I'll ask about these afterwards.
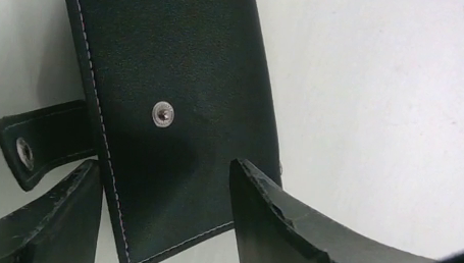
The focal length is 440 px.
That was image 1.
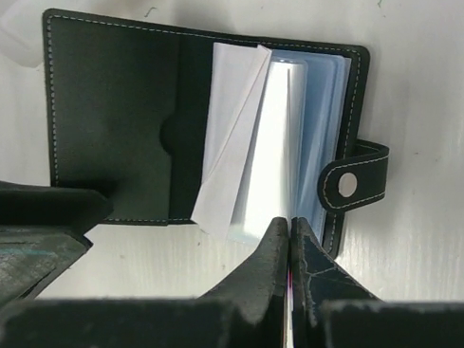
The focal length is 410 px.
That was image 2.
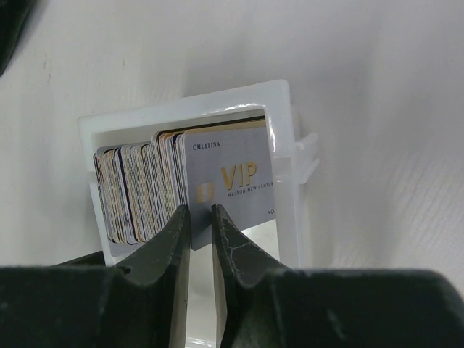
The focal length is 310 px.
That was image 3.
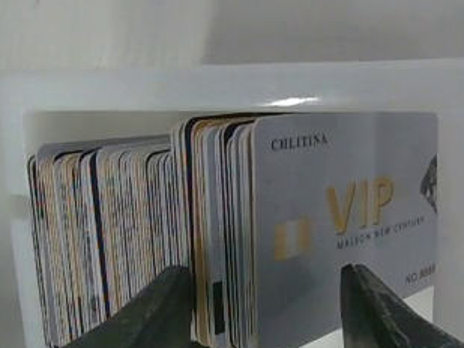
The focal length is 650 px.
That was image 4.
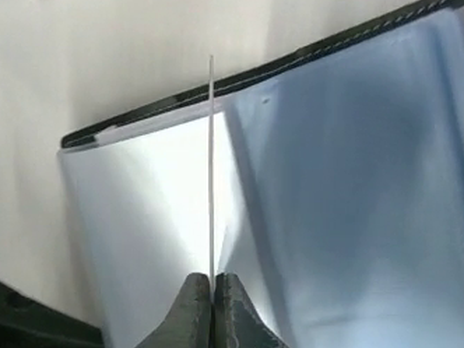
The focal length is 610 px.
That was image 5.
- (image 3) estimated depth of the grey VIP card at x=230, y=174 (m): 0.15
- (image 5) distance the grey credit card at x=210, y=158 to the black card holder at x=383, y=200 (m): 0.06
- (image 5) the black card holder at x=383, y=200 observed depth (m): 0.16
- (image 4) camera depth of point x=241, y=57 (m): 0.22
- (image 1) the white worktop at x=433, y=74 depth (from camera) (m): 0.26
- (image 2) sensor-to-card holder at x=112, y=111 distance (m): 0.20
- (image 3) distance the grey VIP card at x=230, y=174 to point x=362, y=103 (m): 0.09
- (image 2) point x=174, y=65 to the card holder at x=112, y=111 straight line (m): 0.04
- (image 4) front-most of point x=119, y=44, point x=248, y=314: point x=248, y=314
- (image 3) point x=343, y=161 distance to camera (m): 0.20
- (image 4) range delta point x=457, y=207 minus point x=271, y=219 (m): 0.03
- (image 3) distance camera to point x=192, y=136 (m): 0.14
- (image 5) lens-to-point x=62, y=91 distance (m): 0.25
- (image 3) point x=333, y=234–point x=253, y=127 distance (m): 0.10
